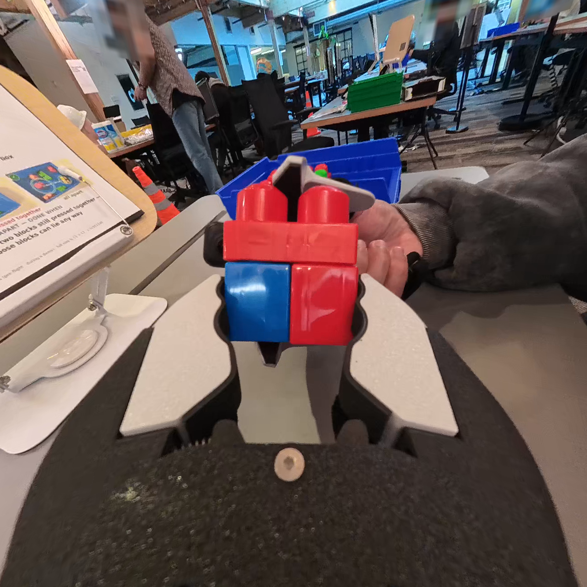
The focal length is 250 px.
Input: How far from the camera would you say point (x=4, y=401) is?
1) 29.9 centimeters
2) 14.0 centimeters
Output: 1
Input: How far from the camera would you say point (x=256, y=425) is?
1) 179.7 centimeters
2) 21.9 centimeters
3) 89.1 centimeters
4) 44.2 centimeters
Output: 2
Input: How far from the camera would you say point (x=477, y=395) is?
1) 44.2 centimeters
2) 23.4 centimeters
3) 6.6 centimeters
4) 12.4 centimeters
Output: 3
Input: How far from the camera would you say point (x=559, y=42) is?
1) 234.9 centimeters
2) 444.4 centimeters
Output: 1
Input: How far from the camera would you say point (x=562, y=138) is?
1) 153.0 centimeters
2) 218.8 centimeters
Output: 2
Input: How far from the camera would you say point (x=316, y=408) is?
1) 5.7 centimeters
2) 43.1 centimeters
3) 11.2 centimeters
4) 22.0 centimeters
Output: 4
